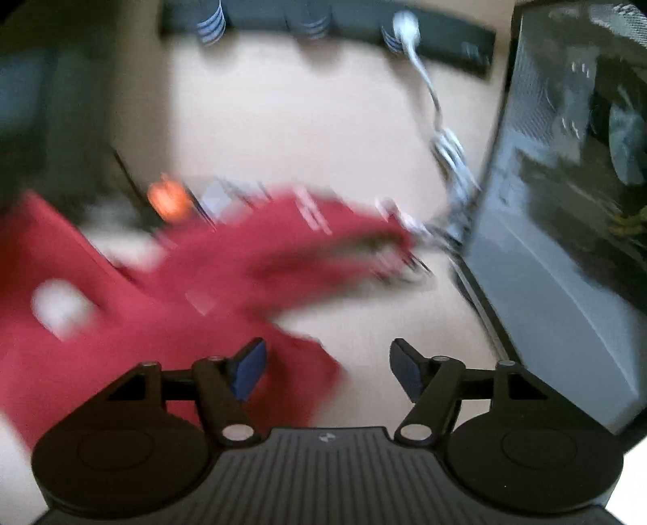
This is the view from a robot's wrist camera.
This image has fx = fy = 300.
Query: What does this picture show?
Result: A black two-fingered gripper is held over a pale surface with a crumpled red cloth, a power strip with a cable plugged in, and a dark panelled object to the right.
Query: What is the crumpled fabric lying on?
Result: The crumpled fabric is lying on a pale, flat surface.
Query: From the camera's point of view, which is nearer: point x=291, y=33 or the point at x=566, y=201?
Result: The point at x=566, y=201 is closer to the camera.
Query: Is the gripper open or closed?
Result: It is open.
Query: How far does point x=341, y=84 sit from point x=458, y=180 in cm? Round it.
Result: Roughly 22 cm.
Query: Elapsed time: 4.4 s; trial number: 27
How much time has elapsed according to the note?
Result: 4.4 s
